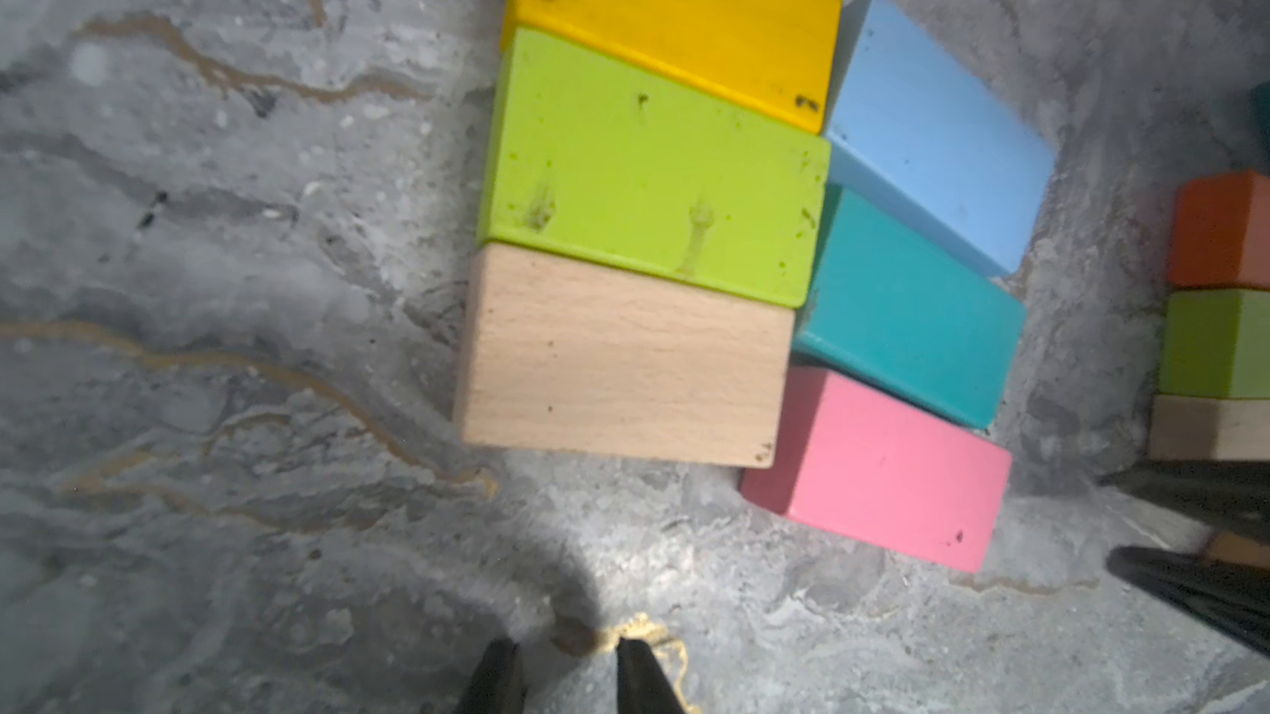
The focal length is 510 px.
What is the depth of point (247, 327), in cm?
7.9
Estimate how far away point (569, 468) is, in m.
0.099
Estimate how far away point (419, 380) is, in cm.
8.9
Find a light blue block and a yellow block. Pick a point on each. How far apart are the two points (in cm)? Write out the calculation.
Light blue block: at (941, 157), depth ≈ 10.6 cm
Yellow block: at (725, 22), depth ≈ 8.9 cm
Offset in the image plane ≈ 5.2 cm
Depth offset = 10.6 − 8.9 = 1.7 cm
Distance = √(offset in the image plane² + depth offset²) = √(5.2² + 1.7²) = 5.5 cm
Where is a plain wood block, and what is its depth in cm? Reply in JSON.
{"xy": [609, 361], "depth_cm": 8.6}
